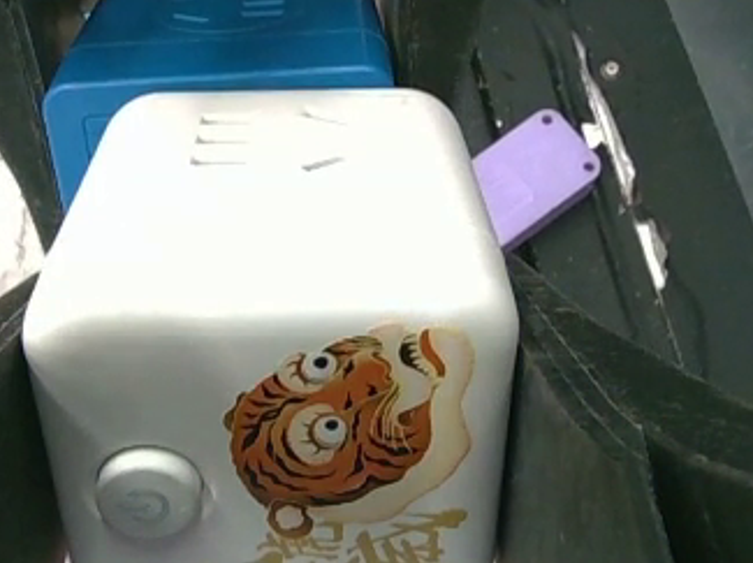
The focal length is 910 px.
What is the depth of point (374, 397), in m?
0.103
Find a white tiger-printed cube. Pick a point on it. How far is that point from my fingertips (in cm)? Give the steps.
Where the fingertips would meet: pixel (296, 276), depth ≈ 14.9 cm
White tiger-printed cube: pixel (274, 325), depth ≈ 9.9 cm
Forward = object depth - fingertip depth = 9.9 - 14.9 = -5.0 cm
Right of the fingertips ≈ 0.0 cm
Down from the fingertips ≈ -0.1 cm
Straight-line distance = sqrt(forward^2 + right^2 + down^2) = sqrt((-5.0)^2 + 0.0^2 + (-0.1)^2) = 5.0 cm
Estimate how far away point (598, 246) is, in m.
0.519
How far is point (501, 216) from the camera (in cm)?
50.6
